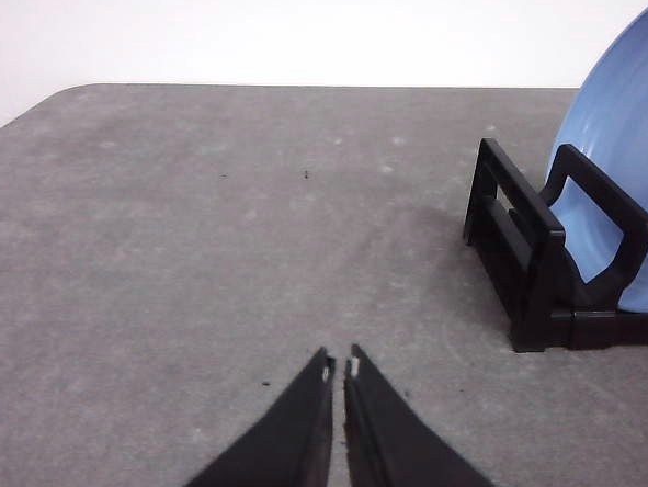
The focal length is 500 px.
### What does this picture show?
It shows a blue plate standing in a black rack on a grey surface, with a gripper's dark fingers in the foreground.

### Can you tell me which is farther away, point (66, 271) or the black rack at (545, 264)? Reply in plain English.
Point (66, 271) sits farther back.

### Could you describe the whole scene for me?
A black rack stands on a mottled grey surface at the right side of the view, holding a light blue plate that is partly cut off by the edge of the photo. Two dark gripper fingers reach in from the bottom. The rest of the surface is mostly empty, with a plain white background behind it.

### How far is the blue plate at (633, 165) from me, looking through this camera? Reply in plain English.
Somewhere near 32.4 cm.

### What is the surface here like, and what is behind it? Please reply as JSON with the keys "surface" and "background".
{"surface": "mottled grey, flat tabletop", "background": "plain white"}

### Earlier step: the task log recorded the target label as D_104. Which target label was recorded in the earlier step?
D_104

